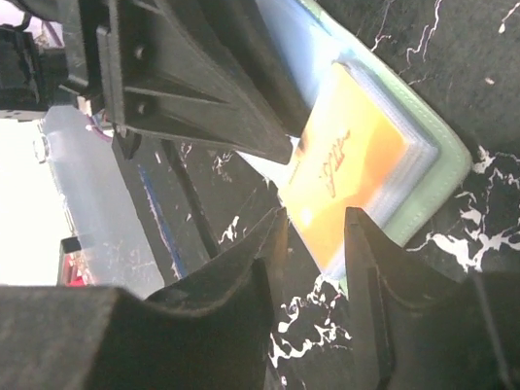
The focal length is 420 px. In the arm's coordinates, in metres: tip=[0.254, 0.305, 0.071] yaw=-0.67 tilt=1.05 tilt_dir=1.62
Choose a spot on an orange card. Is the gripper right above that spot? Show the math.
Orange card: at (349, 152)
Spot straight below the gripper: (376, 191)
Error right in the picture ≈ -0.016 m
Error up in the picture ≈ 0.015 m
Picture right, in the arm's axes = (cos(yaw), sin(yaw)) = (cos(-0.67), sin(-0.67)) = (0.784, -0.621)
Picture up, in the arm's axes = (-sin(yaw), cos(yaw)) = (0.621, 0.784)
Move = error right * picture right + error up * picture up = -0.016 * (0.784, -0.621) + 0.015 * (0.621, 0.784) = (-0.003, 0.022) m
New position = tip + move = (0.254, 0.305) + (-0.003, 0.022) = (0.251, 0.327) m
Length of the move = sqrt((-0.003)^2 + 0.022^2) = 0.022 m
Lined up (within 0.02 m)? 0.022 >= 0.02, so no
